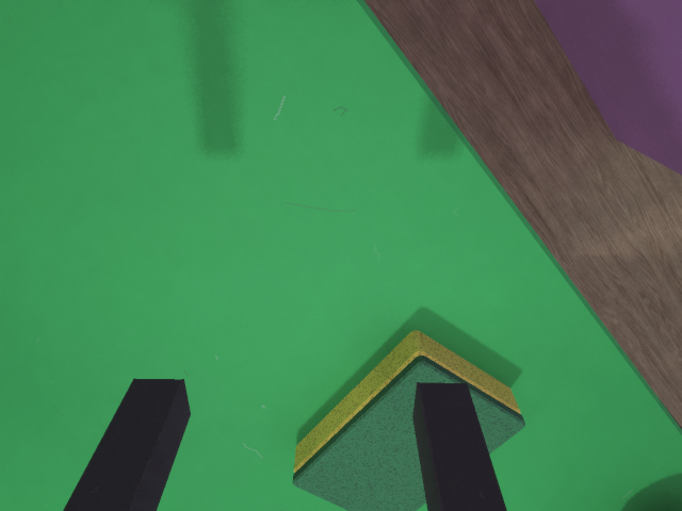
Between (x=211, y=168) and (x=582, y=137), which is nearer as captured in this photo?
(x=211, y=168)

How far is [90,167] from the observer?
0.194 metres

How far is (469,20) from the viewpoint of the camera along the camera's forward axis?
3.326ft

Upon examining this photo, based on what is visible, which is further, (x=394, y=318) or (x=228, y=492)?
(x=228, y=492)

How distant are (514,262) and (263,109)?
12.5 cm

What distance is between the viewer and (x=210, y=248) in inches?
8.32

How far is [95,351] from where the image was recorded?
0.239 metres

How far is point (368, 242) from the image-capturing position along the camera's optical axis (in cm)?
21.0

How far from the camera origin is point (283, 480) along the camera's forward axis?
286mm

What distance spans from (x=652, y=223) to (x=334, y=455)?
50.92 inches

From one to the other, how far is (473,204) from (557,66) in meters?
1.030

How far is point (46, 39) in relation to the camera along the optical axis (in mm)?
171

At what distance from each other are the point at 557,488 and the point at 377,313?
17.0 cm

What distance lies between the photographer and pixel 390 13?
3.303 ft

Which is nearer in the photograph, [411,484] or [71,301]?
[71,301]

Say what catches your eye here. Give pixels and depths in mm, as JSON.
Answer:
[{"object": "sponge", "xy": [380, 434], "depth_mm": 232}]

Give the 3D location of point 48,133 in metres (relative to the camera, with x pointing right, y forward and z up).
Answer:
(-0.113, 0.187, 0.047)

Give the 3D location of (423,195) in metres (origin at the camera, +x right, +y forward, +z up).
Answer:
(0.034, 0.200, 0.025)
